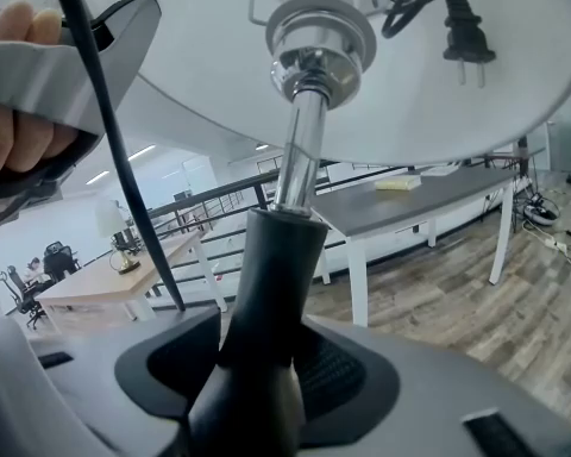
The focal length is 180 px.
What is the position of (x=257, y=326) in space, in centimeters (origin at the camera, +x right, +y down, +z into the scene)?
(-1.2, 4.6, 7.8)

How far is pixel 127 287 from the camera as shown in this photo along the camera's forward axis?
542mm

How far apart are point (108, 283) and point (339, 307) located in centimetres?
145.1

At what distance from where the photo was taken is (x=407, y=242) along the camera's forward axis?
160.6 centimetres

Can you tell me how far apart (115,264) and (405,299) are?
1817mm

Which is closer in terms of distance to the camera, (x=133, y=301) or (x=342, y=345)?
(x=342, y=345)

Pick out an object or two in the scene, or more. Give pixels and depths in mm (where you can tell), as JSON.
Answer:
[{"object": "thick black stem", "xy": [262, 332], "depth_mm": 78}, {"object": "plug", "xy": [464, 27]}]

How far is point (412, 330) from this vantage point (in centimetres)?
91.7

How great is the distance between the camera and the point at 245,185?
138.9 centimetres

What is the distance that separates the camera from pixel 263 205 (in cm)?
145.4

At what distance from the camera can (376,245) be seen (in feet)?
5.615

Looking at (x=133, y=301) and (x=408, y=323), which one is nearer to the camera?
(x=133, y=301)

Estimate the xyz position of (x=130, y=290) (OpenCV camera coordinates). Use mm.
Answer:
(-588, 254, 528)

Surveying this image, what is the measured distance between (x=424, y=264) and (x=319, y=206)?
112.9 centimetres

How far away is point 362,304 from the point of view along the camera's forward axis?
2.495 feet

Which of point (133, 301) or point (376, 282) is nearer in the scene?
point (133, 301)

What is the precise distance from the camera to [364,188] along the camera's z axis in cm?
114.7
